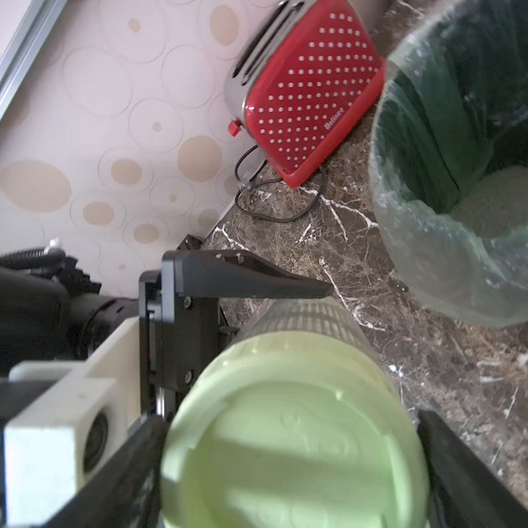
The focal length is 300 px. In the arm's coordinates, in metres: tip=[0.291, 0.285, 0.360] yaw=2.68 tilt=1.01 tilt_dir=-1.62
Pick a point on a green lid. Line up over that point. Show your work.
Green lid: pixel (291, 448)
Going straight down, the gripper lands at: (293, 430)
Gap right in the image ≈ 0.005 m
Gap up in the image ≈ -0.004 m
Image right, in the arm's axes = (cos(yaw), sin(yaw)) = (cos(2.68), sin(2.68)) = (-0.895, 0.445)
Image up, in the arm's axes = (-sin(yaw), cos(yaw)) = (-0.445, -0.895)
Move = gap right · image right + gap up · image up = 0.005 · (-0.895, 0.445) + (-0.004) · (-0.445, -0.895) = (-0.003, 0.006) m
Goal = tip + move = (0.291, 0.285) + (-0.003, 0.006) = (0.288, 0.291) m
Distance to move = √((-0.003)² + 0.006²) = 0.007 m
Lined up already (within 0.02 m)? 0.007 < 0.02, so yes
